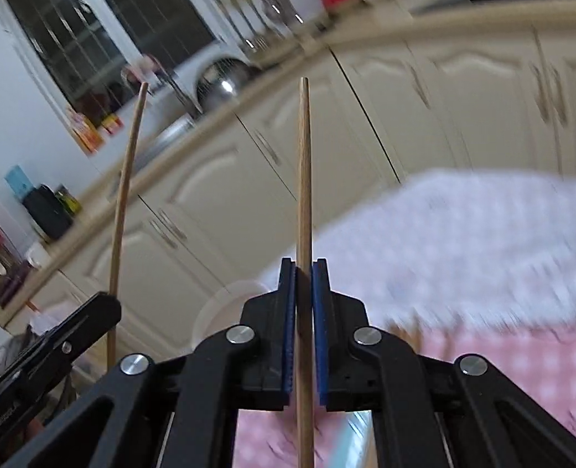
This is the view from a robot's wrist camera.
Of the two, the spot at column 333, row 458 and the spot at column 291, row 155, which one is farther back?
Answer: the spot at column 291, row 155
Of the two, the spot at column 148, row 155 and the spot at column 86, row 289, which one is farther back?
Answer: the spot at column 148, row 155
Of the two, the spot at column 280, row 94 and the spot at column 91, row 164, which one is farther back?
Answer: the spot at column 91, row 164
What distance separates the spot at column 71, row 213 from the camera? I need it in m. Round it.
Answer: 1.4 m
Between the spot at column 280, row 94 and the spot at column 148, row 155, how far is it? I need it in m. Round it.
Answer: 0.6 m
